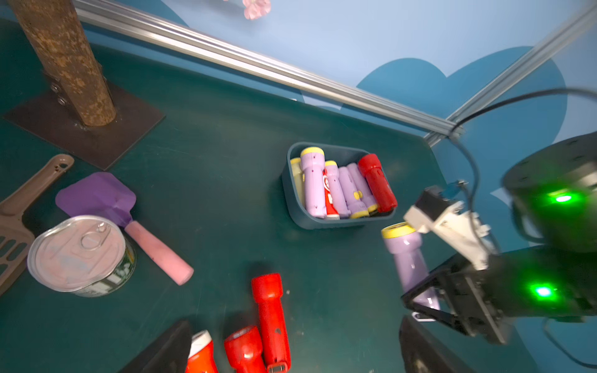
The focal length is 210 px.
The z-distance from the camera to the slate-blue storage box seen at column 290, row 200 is fifteen inches.
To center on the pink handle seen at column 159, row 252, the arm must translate left.
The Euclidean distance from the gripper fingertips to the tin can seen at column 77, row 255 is ten inches.
